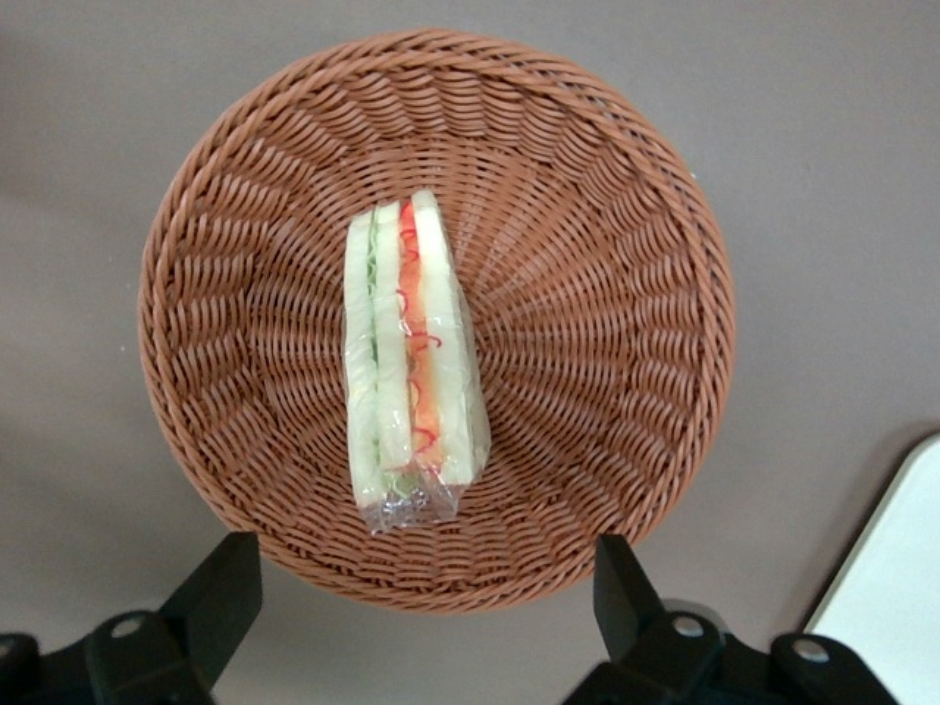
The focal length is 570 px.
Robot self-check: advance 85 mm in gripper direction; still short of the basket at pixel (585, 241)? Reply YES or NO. YES
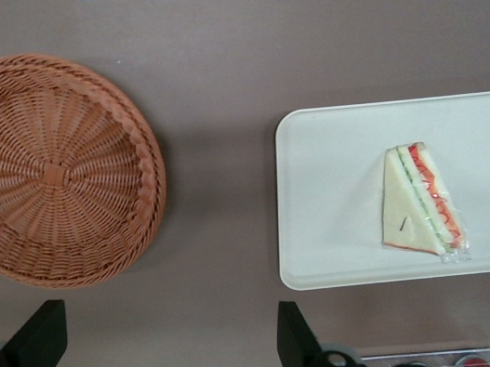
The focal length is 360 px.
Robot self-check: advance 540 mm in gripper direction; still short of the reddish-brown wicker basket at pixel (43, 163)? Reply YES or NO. NO
